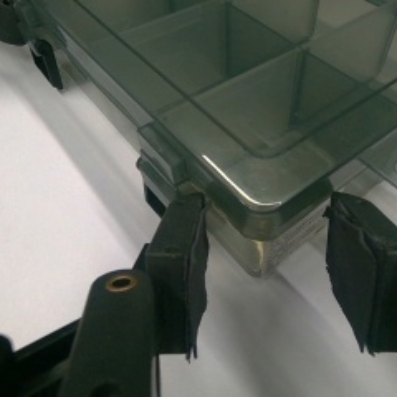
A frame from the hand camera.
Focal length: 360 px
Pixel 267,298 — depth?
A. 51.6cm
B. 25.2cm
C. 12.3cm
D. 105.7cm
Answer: C. 12.3cm
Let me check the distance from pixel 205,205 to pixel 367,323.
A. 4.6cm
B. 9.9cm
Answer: A. 4.6cm
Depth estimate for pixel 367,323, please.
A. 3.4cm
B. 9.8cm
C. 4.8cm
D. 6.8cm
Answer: D. 6.8cm
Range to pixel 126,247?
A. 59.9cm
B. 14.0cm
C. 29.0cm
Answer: B. 14.0cm
